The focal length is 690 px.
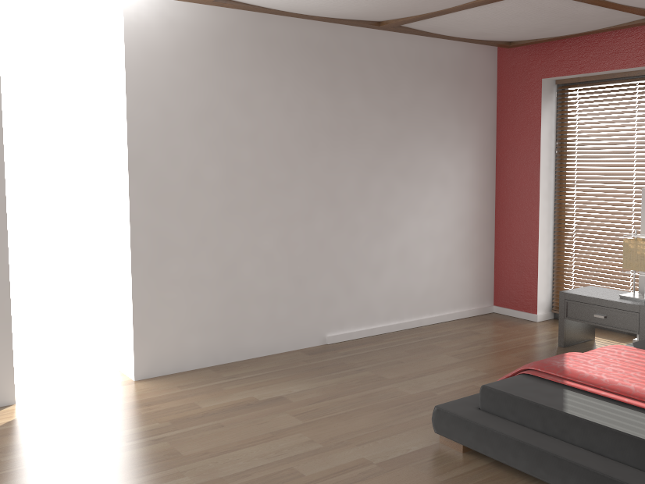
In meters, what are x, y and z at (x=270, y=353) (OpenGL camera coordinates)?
(-0.38, -0.81, -5.09)

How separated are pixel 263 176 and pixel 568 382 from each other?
254 centimetres

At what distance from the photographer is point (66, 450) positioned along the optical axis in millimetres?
3462

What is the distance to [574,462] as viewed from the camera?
278cm

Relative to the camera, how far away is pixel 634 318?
4.67 metres

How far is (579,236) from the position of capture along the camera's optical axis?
5.80 m

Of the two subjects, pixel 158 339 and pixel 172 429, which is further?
pixel 158 339

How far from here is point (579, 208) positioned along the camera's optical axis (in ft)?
18.9

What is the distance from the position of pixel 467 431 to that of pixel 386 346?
2.03m

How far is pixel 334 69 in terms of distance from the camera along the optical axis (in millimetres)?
5178

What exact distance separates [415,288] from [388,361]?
3.60 ft

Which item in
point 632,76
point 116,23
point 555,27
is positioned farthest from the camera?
point 632,76

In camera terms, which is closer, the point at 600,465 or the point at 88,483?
the point at 600,465

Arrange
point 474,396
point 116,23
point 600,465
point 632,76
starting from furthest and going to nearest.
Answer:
point 632,76 → point 116,23 → point 474,396 → point 600,465

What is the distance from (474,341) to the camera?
5383 mm

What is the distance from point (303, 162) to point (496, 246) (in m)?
2.24

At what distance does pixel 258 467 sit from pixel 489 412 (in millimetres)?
1131

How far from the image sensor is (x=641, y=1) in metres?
4.01

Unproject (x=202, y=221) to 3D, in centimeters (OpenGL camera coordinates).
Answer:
(-80, 14, -469)

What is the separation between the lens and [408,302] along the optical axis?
582 centimetres

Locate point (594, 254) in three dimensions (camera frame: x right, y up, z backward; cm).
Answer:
(227, -10, -569)

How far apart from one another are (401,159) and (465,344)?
61.6 inches

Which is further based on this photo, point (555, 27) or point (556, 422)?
point (555, 27)
